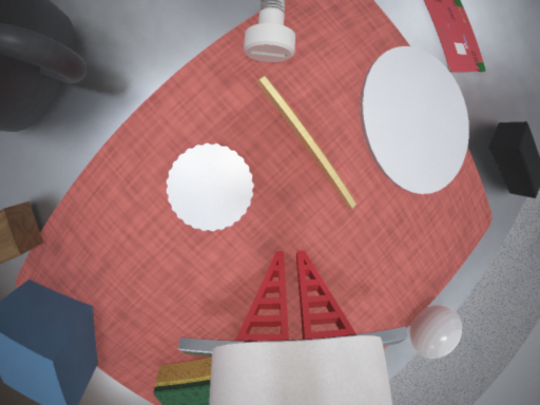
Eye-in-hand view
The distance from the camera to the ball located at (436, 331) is 12.7 cm.
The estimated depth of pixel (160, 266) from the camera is 12.1 cm.
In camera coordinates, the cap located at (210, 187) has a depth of 10.6 cm.
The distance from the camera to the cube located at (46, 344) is 7.4 cm.
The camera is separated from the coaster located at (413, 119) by 12.7 cm.
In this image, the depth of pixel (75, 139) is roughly 10.4 cm.
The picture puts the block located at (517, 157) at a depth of 12.7 cm.
